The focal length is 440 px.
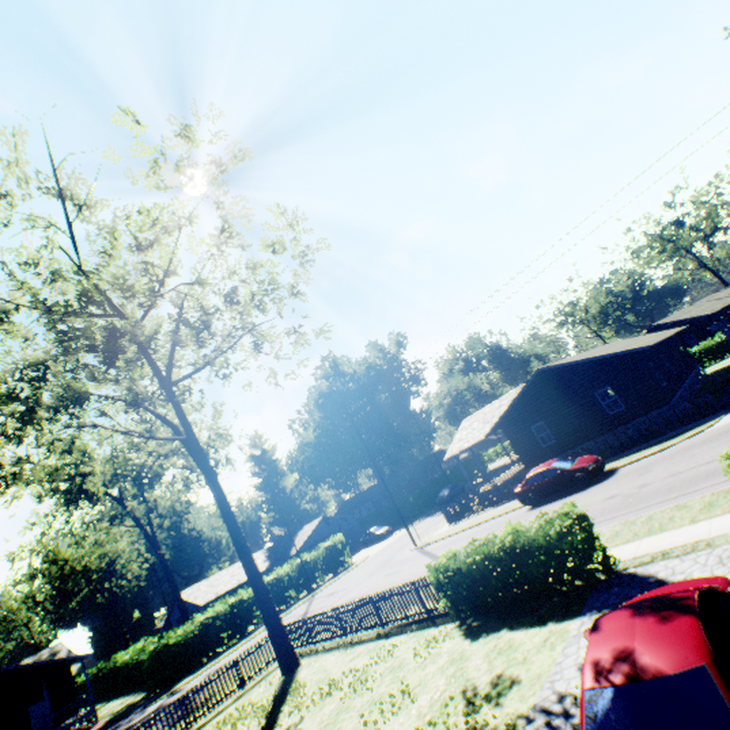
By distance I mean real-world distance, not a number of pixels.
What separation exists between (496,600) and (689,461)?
995 centimetres

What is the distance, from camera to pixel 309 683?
51.6ft

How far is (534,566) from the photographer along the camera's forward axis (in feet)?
37.8

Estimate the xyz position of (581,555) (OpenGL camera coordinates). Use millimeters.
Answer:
(5251, -4601, -10717)

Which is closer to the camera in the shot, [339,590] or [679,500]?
[679,500]

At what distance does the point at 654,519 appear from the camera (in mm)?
12703

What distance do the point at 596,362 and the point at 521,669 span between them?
22.7 metres

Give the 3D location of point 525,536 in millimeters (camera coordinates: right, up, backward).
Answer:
(4529, -4809, -12444)

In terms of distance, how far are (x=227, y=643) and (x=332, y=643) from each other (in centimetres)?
2104

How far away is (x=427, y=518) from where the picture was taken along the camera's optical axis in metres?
47.6

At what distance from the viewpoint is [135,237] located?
16.9 meters

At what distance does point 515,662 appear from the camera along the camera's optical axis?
9561 millimetres

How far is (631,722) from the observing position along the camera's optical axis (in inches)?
168

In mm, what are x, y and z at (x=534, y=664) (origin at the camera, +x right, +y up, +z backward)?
(3473, -6088, -9111)

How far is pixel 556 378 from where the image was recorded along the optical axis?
1157 inches

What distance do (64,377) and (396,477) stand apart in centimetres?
6435

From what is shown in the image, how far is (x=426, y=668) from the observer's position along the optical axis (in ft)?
38.5

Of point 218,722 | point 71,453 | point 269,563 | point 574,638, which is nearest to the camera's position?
point 574,638

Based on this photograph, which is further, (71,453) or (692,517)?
(71,453)

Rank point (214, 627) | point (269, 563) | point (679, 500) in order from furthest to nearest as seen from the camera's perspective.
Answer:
point (269, 563)
point (214, 627)
point (679, 500)

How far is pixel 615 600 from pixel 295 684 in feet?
40.0

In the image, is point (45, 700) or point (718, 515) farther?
point (45, 700)

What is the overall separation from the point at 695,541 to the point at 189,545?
8025cm
